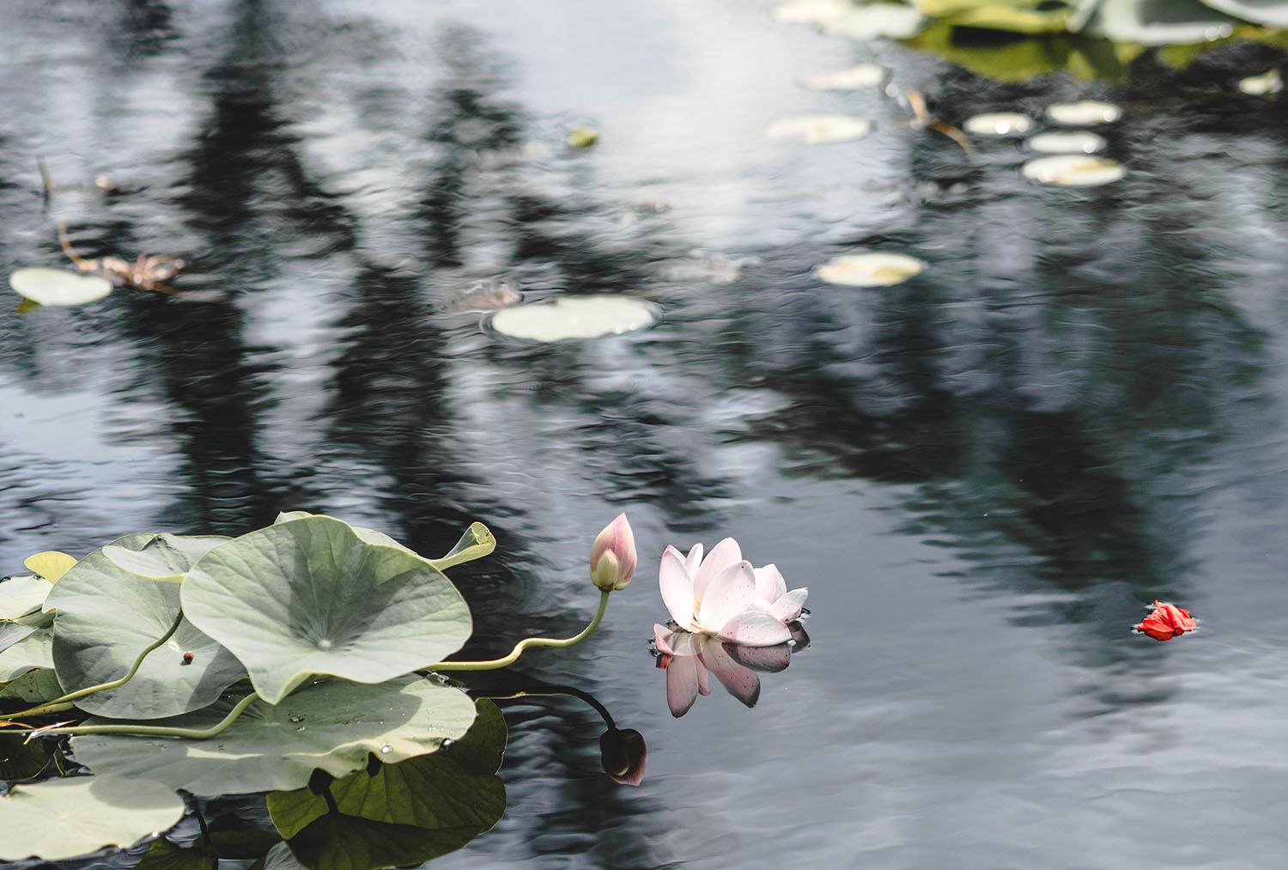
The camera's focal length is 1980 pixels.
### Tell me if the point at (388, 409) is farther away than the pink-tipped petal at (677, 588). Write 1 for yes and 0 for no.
1

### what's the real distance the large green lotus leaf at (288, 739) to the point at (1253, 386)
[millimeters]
1350 mm

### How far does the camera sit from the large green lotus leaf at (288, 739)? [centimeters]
186.5 cm

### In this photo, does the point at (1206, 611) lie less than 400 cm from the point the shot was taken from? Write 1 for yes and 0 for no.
1

